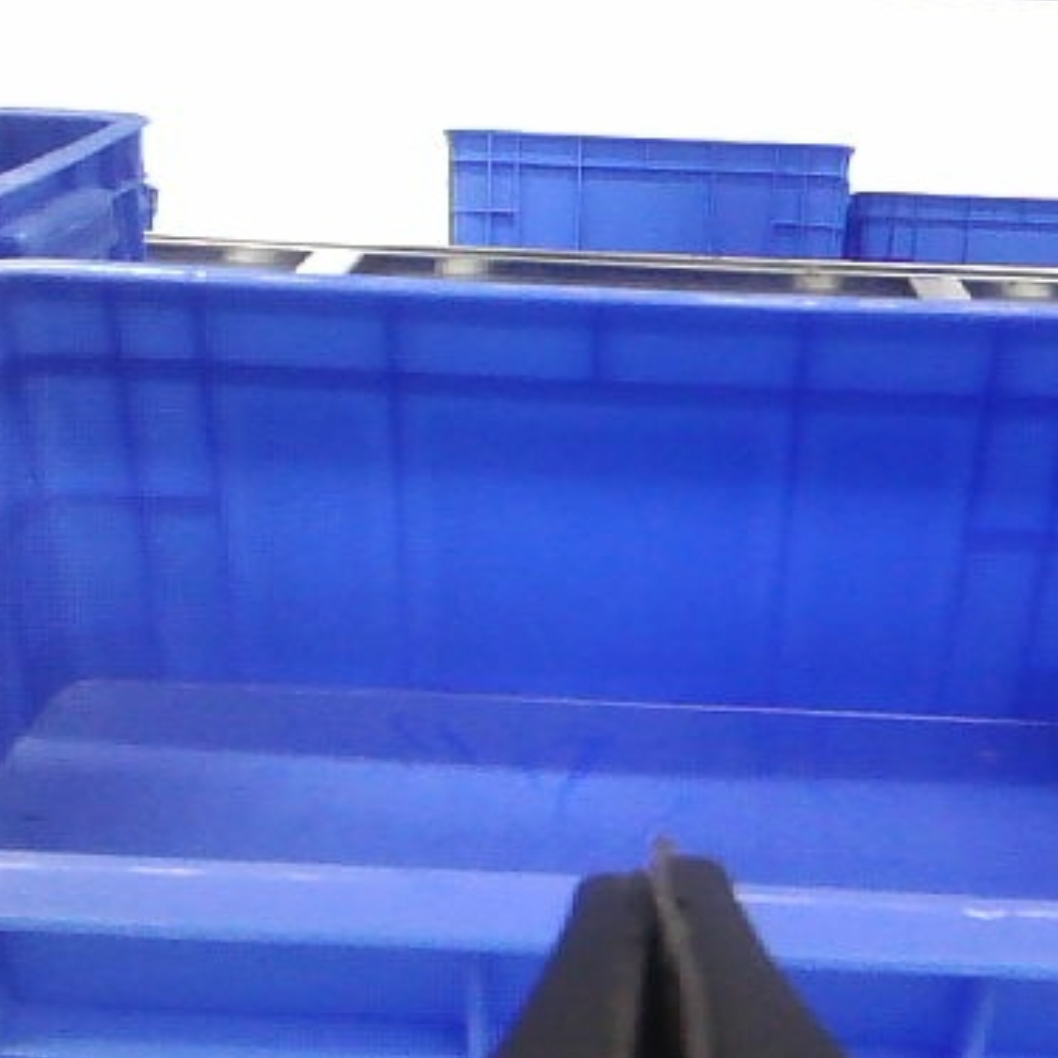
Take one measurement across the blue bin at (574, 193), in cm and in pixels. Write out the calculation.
Actual span ~ 42.3 cm
Edge pixels: (453, 187), (847, 204)
Apparent span = sqrt((847 - 453)**2 + (204 - 187)**2) = 394 px
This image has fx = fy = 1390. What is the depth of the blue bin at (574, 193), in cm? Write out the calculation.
Depth = focal length * actual span / apparent span = 1390 * 42.3 / 394 = 149.2 cm
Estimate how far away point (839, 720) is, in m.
0.525
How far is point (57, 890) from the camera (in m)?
0.187
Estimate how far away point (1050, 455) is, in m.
0.482
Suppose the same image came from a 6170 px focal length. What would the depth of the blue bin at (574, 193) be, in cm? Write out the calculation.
Depth = focal length * actual span / apparent span = 6170 * 42.3 / 394 = 662.4 cm
